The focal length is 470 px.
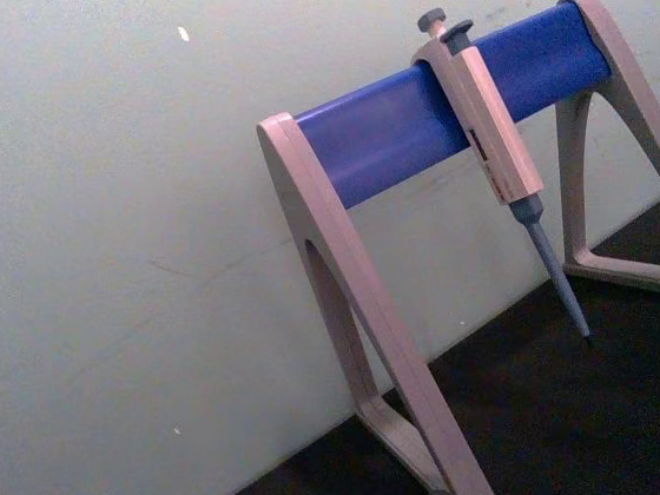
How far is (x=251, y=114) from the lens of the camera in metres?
0.35

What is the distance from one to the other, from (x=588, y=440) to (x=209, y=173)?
0.29 m

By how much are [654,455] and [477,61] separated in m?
0.20

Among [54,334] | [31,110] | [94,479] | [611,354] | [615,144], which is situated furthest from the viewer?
[615,144]

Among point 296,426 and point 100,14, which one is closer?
point 100,14

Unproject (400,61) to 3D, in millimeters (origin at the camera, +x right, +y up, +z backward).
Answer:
(58, 153, -377)

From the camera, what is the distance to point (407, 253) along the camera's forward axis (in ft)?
1.36

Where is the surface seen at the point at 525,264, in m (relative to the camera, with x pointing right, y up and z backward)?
(0.191, -0.016, -0.455)

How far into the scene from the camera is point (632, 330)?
28.2cm

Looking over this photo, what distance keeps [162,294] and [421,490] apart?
230 mm

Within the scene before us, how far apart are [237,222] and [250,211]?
13 millimetres

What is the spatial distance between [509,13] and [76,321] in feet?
1.44

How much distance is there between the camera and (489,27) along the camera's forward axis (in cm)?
39.5

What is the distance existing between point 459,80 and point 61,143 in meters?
0.27

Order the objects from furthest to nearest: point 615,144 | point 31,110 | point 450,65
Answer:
point 615,144 > point 31,110 > point 450,65

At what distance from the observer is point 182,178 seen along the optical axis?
0.35 meters

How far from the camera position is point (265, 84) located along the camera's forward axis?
348 millimetres

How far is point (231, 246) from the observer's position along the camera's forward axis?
37.1 centimetres

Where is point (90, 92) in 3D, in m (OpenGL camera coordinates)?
(-0.165, 0.107, -0.312)

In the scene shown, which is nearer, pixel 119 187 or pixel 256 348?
pixel 119 187

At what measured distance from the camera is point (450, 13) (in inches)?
15.00

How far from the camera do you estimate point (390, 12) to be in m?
0.36

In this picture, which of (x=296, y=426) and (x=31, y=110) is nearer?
(x=31, y=110)
